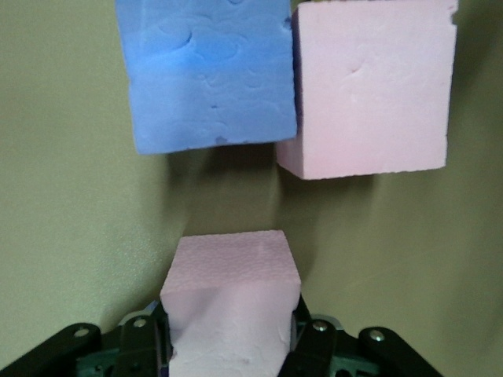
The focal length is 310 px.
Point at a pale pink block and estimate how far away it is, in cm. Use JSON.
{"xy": [374, 63], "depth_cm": 11.1}
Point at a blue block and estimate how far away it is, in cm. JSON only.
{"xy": [208, 62], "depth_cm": 10.7}
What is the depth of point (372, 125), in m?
0.12
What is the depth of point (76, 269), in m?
0.17
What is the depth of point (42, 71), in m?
0.15
